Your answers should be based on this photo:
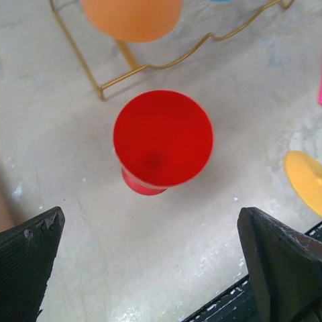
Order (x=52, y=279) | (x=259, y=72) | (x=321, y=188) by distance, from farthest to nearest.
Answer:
(x=259, y=72)
(x=52, y=279)
(x=321, y=188)

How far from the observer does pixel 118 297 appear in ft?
1.202

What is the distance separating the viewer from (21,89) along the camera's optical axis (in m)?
0.393

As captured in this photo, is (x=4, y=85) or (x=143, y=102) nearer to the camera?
(x=143, y=102)

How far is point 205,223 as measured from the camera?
396 millimetres

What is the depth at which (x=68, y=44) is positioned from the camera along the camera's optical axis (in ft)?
1.351

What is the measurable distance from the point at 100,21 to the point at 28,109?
0.217m

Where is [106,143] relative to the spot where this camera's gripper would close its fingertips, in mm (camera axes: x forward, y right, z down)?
(248, -72, -50)

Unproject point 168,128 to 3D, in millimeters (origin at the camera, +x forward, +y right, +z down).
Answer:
(305, 8, -33)

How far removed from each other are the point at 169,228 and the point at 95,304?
0.439ft

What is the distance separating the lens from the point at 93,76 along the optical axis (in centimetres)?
40.9

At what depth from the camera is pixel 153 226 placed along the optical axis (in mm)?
386

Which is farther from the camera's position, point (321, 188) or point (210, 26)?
point (210, 26)

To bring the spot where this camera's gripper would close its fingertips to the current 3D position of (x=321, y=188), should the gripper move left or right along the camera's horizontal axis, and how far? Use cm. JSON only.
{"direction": "right", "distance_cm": 14.1}

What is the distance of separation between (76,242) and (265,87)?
35.4 centimetres

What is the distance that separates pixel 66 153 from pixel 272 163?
0.294 m

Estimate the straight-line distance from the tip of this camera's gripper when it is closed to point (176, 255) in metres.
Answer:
0.257

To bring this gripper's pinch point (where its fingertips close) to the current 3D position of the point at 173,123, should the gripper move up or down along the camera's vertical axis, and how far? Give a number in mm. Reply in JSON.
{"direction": "up", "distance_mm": 64}

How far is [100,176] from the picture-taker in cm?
38.8

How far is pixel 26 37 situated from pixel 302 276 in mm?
444

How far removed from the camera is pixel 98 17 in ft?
0.713

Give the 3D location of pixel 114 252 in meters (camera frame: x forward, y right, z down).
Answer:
(0.375, -0.060, 0.118)

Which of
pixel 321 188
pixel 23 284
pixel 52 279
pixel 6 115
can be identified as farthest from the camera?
pixel 6 115

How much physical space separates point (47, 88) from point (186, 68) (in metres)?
0.200

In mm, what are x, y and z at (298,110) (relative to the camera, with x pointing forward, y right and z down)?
(442, 215, -79)

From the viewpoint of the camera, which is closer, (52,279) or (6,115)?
(52,279)

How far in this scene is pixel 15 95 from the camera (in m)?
0.391
